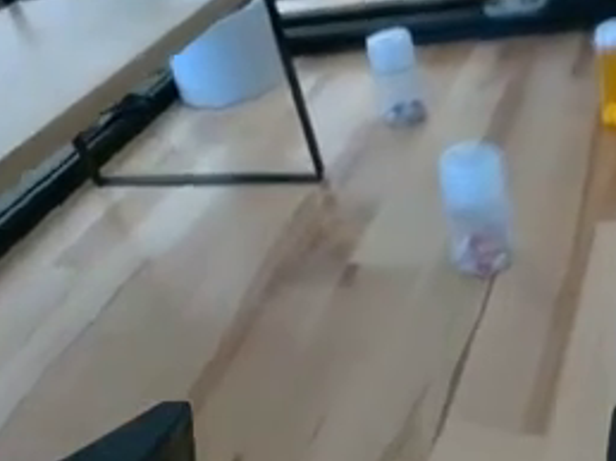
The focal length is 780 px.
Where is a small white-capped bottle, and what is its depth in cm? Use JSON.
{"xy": [392, 53], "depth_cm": 54.3}
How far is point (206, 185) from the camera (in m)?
0.565
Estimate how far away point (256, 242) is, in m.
0.483
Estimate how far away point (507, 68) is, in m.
0.600
